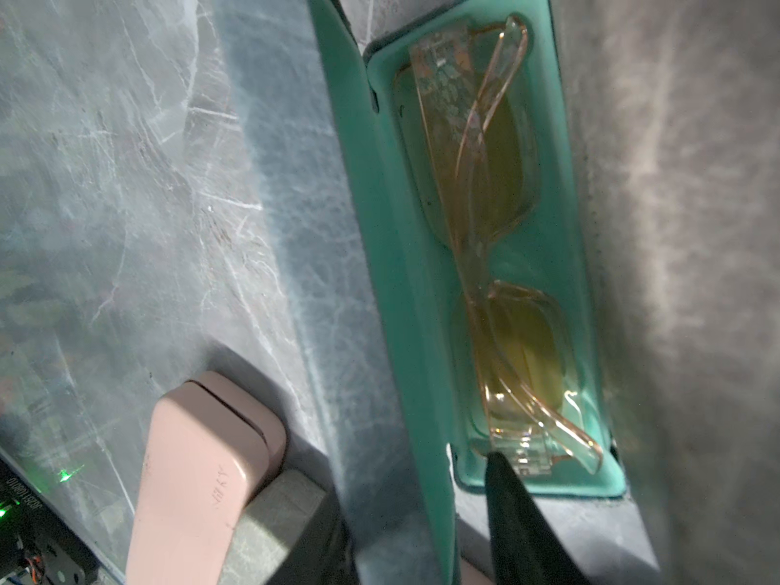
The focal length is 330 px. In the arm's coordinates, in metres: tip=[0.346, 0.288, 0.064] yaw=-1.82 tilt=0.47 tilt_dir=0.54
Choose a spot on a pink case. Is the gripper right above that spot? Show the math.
Pink case: at (215, 447)
Going straight down, the gripper lands at: (414, 473)
Error right in the image ~ -0.112 m
Error up in the image ~ -0.033 m, after correcting for the viewing angle (in raw pixels, the point is above the landing spot)
Image right, in the arm's axes = (cos(yaw), sin(yaw)) = (cos(-1.82), sin(-1.82)) = (-0.247, -0.969)
Image up, in the arm's axes = (-sin(yaw), cos(yaw)) = (0.969, -0.247)
Move = error right * image right + error up * image up = -0.112 * (-0.247, -0.969) + (-0.033) * (0.969, -0.247) = (-0.004, 0.117) m
Goal = tip + move = (0.346, 0.288) + (-0.004, 0.117) = (0.342, 0.405) m
Distance to move = sqrt((-0.004)**2 + 0.117**2) = 0.117 m
Lined up (within 0.02 m)? 0.117 >= 0.02, so no
